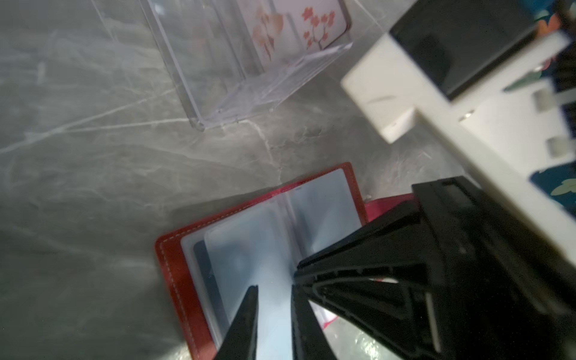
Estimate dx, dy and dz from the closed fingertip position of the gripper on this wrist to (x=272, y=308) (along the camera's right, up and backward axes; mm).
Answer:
(-3, -32, -44)

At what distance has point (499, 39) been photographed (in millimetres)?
60

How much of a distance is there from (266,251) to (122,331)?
0.086 meters

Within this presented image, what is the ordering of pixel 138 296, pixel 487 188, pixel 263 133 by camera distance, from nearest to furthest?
pixel 487 188, pixel 138 296, pixel 263 133

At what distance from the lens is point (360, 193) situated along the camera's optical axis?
0.635 ft

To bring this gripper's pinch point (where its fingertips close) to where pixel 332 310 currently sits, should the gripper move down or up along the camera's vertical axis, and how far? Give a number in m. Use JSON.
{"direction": "down", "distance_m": 0.026}

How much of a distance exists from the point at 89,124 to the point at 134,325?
10.4 cm

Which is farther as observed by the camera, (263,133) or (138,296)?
(263,133)

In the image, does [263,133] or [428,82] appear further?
[263,133]

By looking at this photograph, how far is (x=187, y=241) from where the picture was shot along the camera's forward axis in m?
0.122

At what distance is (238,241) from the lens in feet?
0.444

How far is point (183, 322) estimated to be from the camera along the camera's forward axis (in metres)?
0.116

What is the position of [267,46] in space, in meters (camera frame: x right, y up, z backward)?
(-0.007, 0.081, -0.129)

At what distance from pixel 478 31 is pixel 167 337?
181 millimetres

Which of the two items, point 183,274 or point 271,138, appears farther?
point 271,138

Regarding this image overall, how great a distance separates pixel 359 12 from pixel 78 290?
1.110 feet

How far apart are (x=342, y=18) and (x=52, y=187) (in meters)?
0.167

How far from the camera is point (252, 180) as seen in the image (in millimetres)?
146

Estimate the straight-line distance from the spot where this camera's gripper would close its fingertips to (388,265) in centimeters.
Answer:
5.3

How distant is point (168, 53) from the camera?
131 mm

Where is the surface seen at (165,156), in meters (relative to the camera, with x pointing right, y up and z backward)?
(-0.069, 0.014, -0.124)

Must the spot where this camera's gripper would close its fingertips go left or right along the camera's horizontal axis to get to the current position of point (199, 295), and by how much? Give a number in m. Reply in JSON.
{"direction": "left", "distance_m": 0.047}

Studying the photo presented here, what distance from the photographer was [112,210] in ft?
0.356

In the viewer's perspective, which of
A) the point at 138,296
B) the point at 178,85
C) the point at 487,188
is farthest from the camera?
the point at 178,85

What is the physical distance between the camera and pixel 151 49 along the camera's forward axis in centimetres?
12.8

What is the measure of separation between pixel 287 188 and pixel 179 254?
0.275ft

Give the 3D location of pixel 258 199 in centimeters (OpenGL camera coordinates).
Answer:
(-1.4, -1.3, -14.5)
